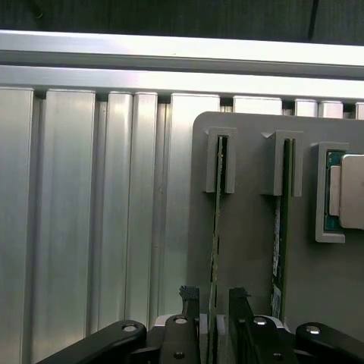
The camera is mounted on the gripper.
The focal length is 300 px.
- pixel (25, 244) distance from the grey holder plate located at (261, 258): 14.7 cm
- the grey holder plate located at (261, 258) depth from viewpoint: 17.7 cm
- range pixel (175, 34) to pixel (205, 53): 96.2 cm
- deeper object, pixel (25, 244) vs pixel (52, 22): pixel (52, 22)
